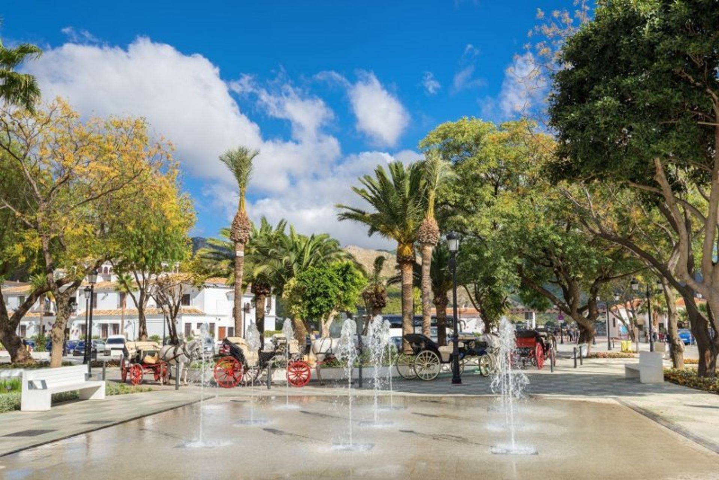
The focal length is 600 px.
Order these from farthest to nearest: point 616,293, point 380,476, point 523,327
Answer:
point 523,327, point 616,293, point 380,476

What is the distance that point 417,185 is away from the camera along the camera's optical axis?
95.8 ft

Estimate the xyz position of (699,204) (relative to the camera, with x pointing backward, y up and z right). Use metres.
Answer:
(-25.66, 1.53, 14.57)

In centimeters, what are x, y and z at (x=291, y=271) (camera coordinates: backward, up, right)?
(-3819, -199, -431)

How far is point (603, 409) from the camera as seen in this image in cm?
1320

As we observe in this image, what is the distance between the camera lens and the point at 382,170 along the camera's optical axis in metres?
28.9

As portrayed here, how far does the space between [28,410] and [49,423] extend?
2.52m

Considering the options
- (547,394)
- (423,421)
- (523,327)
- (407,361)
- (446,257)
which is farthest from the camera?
(523,327)

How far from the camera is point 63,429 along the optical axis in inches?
431

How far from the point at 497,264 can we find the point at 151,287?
27265 millimetres

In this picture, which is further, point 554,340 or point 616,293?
point 616,293

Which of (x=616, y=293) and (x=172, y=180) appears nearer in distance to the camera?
(x=172, y=180)

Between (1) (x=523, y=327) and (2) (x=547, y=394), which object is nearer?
(2) (x=547, y=394)

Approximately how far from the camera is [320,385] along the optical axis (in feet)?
64.7

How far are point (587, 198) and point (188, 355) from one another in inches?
576

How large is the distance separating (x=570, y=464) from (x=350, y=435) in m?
3.74

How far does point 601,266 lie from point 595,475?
81.4 feet

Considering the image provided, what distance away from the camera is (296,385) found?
19.3 meters

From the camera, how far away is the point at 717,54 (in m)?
14.7

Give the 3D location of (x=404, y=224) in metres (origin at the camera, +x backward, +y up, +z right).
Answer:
(-29.17, 0.76, 2.22)

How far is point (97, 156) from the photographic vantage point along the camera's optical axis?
74.4ft

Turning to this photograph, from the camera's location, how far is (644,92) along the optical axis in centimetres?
1462

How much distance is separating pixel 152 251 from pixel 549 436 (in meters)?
21.5
